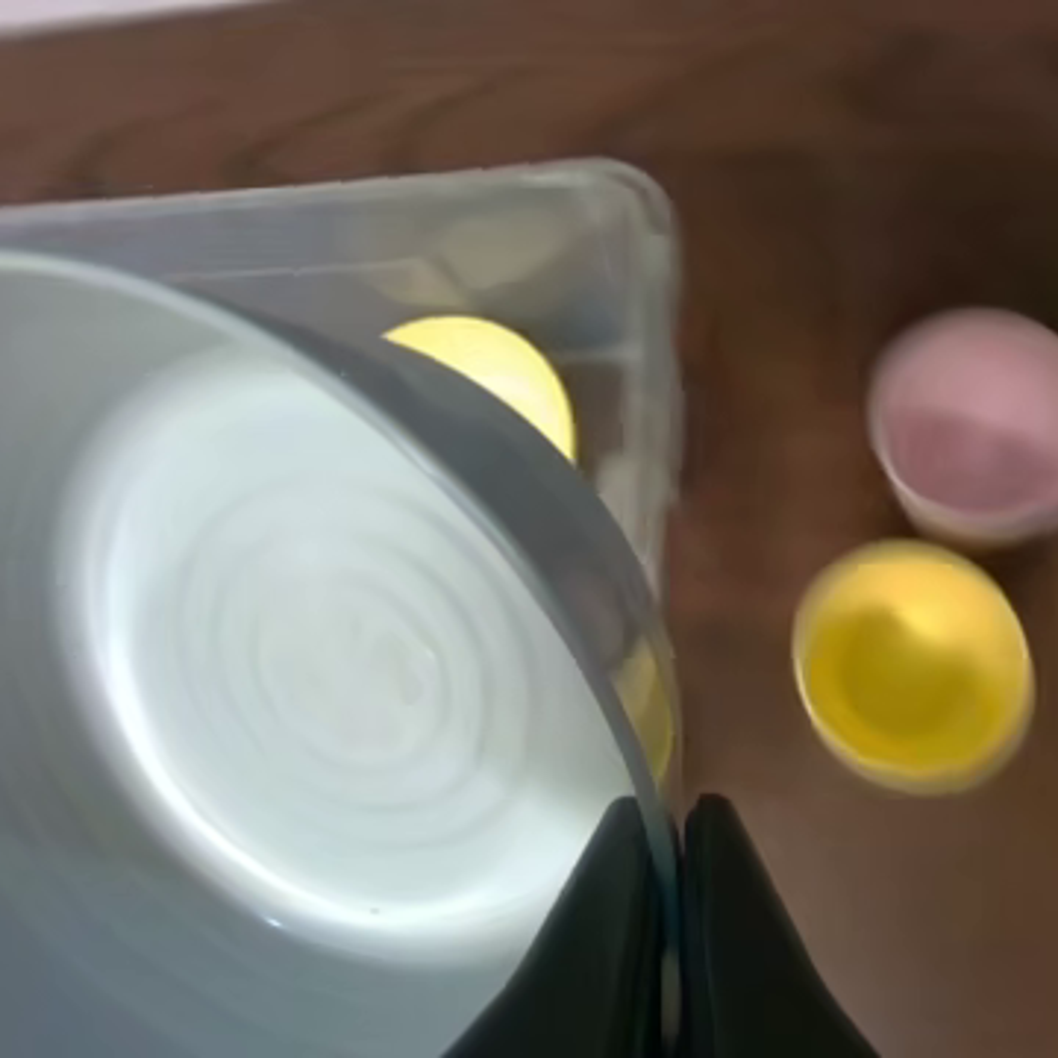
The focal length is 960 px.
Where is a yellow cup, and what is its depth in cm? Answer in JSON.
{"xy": [915, 677], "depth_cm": 35.6}
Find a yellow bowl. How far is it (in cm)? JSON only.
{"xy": [465, 342], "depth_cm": 39.8}
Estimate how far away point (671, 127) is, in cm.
47.0
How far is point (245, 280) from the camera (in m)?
0.39
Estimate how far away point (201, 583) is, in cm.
14.1
